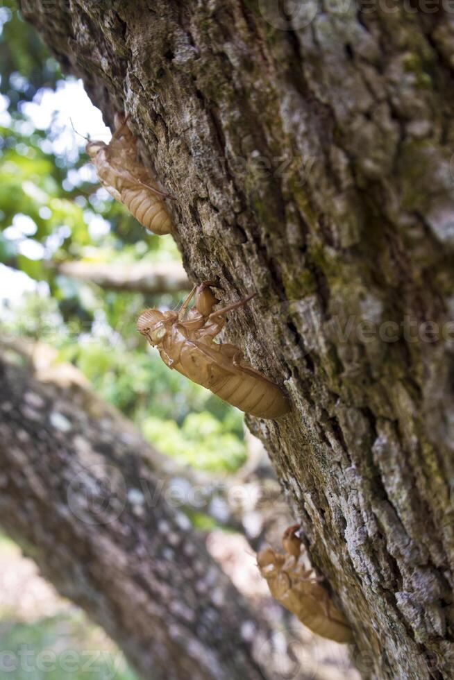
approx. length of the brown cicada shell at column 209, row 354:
3.1 cm
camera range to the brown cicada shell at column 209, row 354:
14.7 cm
